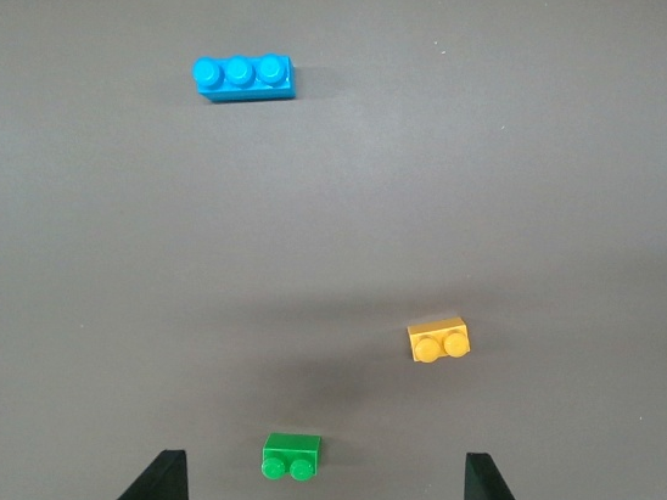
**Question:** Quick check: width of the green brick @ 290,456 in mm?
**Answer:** 66 mm

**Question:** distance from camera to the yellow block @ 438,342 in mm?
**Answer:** 508 mm

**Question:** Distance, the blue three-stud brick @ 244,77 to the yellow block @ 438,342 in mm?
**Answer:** 336 mm

